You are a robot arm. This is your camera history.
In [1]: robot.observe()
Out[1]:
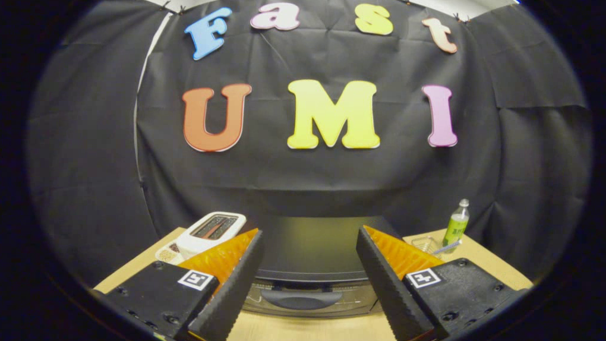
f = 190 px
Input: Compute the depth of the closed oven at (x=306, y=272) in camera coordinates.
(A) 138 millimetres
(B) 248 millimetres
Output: (B) 248 millimetres
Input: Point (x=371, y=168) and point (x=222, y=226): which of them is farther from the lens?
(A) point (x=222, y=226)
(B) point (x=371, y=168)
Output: (B) point (x=371, y=168)
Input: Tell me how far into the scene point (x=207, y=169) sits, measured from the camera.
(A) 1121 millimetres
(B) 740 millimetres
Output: (B) 740 millimetres
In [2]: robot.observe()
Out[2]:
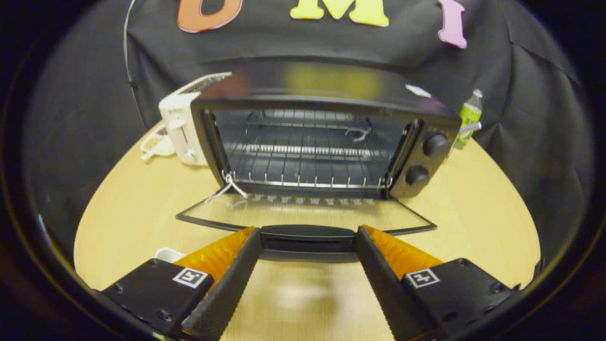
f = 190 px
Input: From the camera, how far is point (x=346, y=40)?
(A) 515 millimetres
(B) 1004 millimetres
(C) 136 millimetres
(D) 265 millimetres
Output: (A) 515 millimetres
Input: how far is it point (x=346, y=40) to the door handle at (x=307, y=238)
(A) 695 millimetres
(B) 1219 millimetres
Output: (A) 695 millimetres
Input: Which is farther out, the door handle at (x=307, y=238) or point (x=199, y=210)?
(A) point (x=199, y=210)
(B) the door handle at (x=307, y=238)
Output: (A) point (x=199, y=210)
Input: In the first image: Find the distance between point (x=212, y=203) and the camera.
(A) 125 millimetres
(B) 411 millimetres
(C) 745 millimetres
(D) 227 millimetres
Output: (C) 745 millimetres
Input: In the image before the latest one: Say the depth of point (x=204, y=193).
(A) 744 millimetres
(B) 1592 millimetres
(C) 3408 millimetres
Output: (A) 744 millimetres
